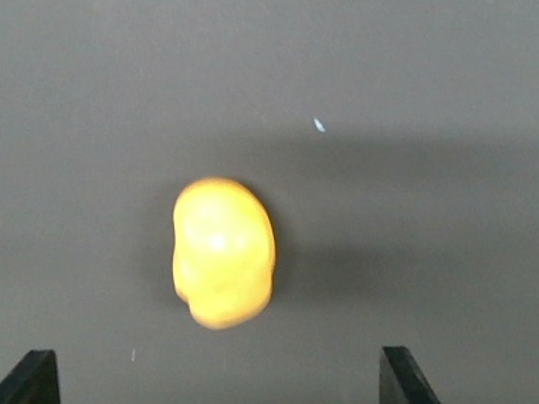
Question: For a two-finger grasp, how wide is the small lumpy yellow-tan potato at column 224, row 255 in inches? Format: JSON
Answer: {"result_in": 2.4}

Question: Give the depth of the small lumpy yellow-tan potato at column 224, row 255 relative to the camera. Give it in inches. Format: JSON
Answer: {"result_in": 12.8}

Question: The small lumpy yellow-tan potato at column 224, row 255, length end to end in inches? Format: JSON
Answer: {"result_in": 3.7}

